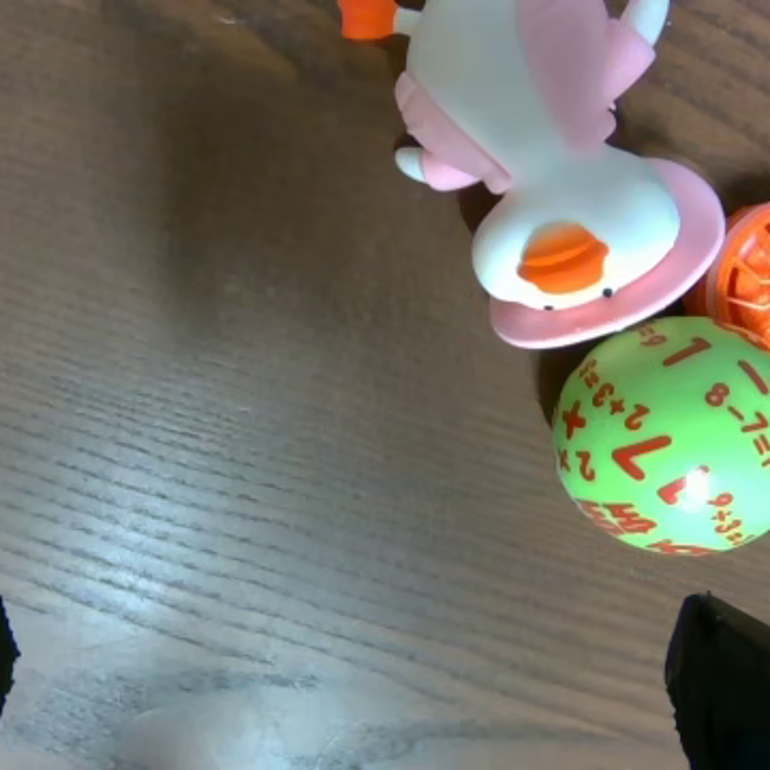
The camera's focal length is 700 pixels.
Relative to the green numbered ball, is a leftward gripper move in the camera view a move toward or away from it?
Away from

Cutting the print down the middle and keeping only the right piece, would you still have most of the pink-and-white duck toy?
Yes

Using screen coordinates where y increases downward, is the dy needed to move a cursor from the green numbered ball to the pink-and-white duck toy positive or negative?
Negative

